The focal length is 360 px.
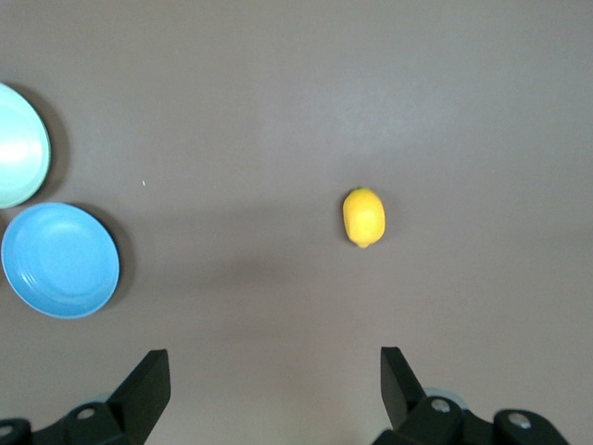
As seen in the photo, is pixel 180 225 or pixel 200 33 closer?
pixel 200 33

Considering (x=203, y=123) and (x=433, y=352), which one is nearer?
(x=203, y=123)

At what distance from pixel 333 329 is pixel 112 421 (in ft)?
1.801

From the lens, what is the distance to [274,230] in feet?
1.947

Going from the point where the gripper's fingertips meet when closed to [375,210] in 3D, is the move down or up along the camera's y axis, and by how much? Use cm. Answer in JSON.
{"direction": "up", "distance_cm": 7.9}

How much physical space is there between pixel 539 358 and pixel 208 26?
2.527 ft

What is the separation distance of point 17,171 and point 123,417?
2.092ft

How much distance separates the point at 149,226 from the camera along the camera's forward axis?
602mm

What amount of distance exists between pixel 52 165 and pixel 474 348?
0.779m

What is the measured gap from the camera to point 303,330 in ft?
2.051

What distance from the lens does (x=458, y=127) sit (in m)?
0.549

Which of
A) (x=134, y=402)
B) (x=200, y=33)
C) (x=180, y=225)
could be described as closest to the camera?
(x=134, y=402)

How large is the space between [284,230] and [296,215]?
32 mm

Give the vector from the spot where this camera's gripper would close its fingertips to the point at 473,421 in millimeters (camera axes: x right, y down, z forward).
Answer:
(62, -2, -60)

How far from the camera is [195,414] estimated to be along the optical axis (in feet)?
2.194

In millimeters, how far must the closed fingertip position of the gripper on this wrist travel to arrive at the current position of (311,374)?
521

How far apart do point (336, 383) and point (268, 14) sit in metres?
0.619

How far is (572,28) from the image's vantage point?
0.515 metres

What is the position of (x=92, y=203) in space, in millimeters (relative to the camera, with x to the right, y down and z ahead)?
(-347, -34, 598)

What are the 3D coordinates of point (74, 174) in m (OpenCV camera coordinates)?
(-0.372, -0.082, 0.590)

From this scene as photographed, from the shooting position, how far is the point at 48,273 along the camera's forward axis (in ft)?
2.026

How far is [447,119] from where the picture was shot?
0.547 m

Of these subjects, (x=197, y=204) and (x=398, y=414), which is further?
(x=197, y=204)

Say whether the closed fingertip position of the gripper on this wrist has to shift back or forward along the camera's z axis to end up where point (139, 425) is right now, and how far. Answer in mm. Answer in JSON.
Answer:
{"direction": "back", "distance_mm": 43}

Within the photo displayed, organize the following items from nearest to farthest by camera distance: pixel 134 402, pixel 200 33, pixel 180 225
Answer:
pixel 134 402 → pixel 200 33 → pixel 180 225

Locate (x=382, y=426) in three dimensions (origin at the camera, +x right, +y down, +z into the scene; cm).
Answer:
(15.3, 37.4, 65.5)

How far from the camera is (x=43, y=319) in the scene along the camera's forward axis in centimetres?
64.5
